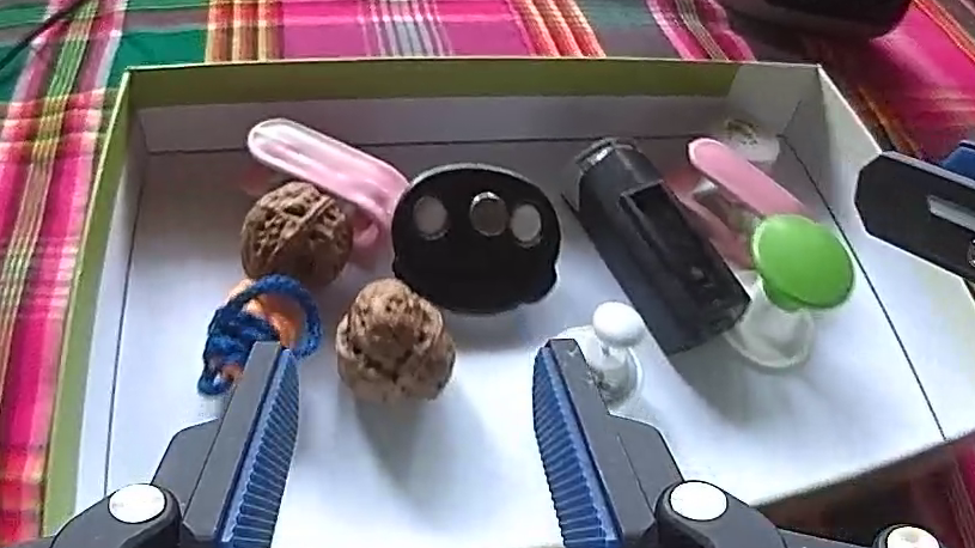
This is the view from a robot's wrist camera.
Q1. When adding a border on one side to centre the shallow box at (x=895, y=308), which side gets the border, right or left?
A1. right

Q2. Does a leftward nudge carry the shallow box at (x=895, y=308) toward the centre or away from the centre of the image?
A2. toward the centre

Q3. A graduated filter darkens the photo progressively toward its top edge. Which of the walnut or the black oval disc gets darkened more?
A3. the black oval disc

